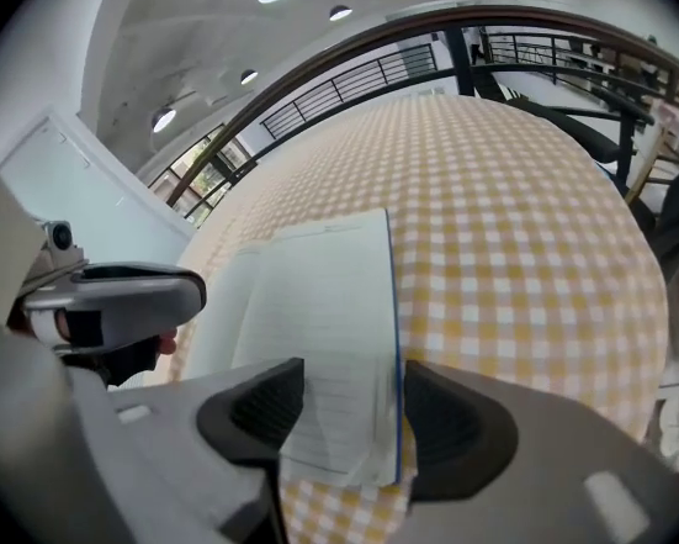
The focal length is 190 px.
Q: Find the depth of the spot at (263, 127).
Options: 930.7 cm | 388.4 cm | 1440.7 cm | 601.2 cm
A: 601.2 cm
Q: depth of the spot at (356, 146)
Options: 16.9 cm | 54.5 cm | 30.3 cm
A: 30.3 cm
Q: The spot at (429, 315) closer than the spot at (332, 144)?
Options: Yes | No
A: Yes
